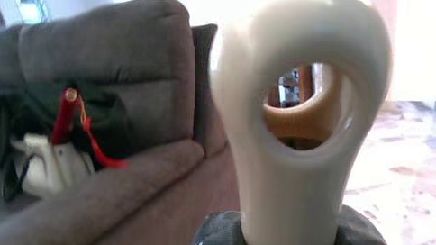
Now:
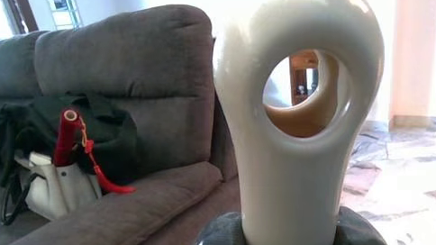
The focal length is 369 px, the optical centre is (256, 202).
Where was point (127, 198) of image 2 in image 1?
[122, 171]
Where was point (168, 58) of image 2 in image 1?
[152, 45]
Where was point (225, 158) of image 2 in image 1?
[206, 136]
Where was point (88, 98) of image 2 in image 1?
[78, 84]
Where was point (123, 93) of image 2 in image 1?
[111, 78]
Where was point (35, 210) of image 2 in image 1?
[29, 189]
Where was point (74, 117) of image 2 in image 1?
[73, 98]
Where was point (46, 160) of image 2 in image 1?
[42, 141]
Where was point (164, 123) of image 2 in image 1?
[151, 105]
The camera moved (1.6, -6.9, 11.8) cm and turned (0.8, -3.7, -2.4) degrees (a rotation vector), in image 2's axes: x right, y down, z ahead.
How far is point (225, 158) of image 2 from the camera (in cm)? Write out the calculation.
In image 1: (206, 136)
Lens distortion: small
Without the rotation = (206, 136) rotated by (-0.8, 3.7, 2.4) degrees = (233, 140)
Parallax in y = 140 - 158 = -18 px
Pixels from centre = 140 - 202 = -62 px
Depth = (focal length × move down - pixels from centre × move ahead) / parallax = (369 × (-6.9) - (-62) × 11.8) / (-18) = (-2546.1 - (-731.6)) / (-18) = -1814.5 / (-18) = 100.8 cm
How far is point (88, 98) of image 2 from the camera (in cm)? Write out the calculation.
In image 1: (78, 84)
Lens distortion: small
Without the rotation = (78, 84) rotated by (-0.8, 3.7, 2.4) degrees = (112, 86)
Parallax in x = 112 - 88 = 24 px
Pixels from centre = 112 - 256 = -144 px
Depth = (focal length × move right - pixels from centre × move ahead) / parallax = (369 × 1.6 - (-144) × 11.8) / 24 = (590.4 - (-1699.2)) / 24 = 2289.6 / 24 = 95.4 cm
